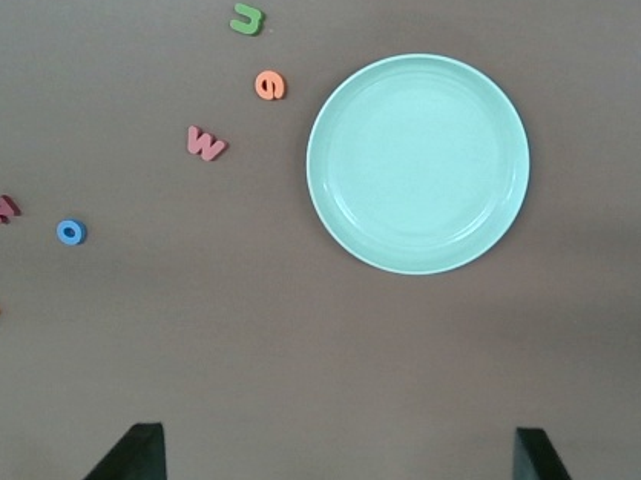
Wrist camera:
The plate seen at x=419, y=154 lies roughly 0.405 m from the fingertips.
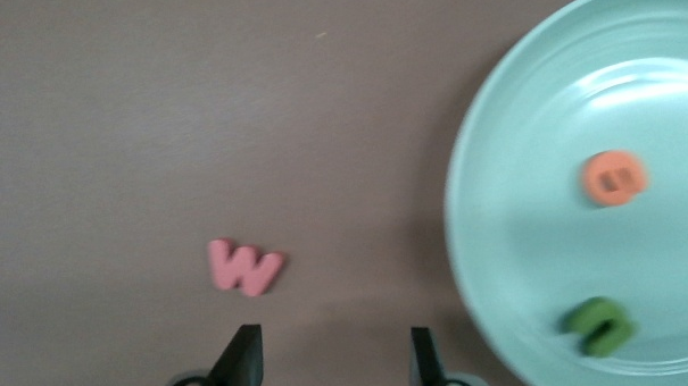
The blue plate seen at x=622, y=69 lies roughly 0.177 m from the fingertips.
